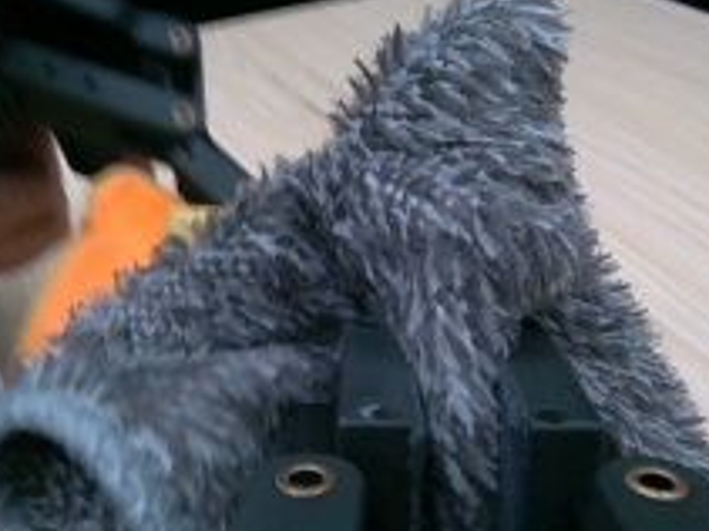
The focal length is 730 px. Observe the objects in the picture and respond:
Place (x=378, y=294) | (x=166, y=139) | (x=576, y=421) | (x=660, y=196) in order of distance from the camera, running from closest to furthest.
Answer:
(x=576, y=421) → (x=378, y=294) → (x=166, y=139) → (x=660, y=196)

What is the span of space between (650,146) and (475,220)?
344mm

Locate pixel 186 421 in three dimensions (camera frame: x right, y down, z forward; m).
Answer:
(-0.021, 0.019, 0.089)

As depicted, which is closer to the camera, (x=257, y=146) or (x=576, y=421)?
(x=576, y=421)

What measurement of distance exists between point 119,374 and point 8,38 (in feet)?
0.41

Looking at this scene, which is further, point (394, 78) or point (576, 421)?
point (394, 78)

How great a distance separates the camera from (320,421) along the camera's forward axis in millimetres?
89

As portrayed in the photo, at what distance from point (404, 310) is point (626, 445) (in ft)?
0.12

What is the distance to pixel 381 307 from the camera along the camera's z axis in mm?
96

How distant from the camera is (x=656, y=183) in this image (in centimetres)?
36.5

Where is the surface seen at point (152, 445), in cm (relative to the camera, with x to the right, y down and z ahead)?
(-2.4, 2.2, 8.7)

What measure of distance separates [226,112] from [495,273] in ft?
1.24

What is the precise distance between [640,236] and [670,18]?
12.05 inches

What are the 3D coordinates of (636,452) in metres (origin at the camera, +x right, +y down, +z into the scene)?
(0.038, 0.025, 0.097)

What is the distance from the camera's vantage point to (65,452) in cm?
9.4

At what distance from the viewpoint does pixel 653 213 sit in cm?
34.2

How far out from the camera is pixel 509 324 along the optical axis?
90mm

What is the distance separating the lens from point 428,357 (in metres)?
0.09

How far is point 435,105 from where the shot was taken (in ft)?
0.31

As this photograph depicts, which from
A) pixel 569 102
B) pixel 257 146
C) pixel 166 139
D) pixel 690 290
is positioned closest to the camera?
pixel 166 139

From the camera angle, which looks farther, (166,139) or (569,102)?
(569,102)

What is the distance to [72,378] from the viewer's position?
0.300ft
